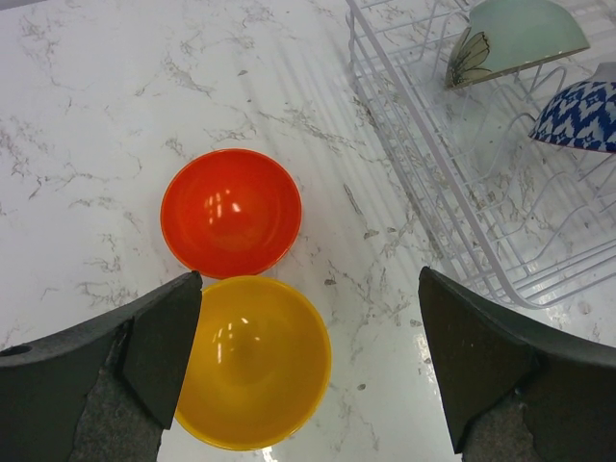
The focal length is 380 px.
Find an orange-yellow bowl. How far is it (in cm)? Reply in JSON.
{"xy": [260, 363], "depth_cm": 28.9}
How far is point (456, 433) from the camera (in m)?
0.111
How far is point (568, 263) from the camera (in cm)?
36.7
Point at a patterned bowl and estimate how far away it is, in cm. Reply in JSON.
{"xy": [578, 119], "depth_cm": 26.0}
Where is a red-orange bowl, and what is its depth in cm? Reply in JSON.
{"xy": [232, 206], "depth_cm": 33.6}
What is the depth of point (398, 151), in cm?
39.6
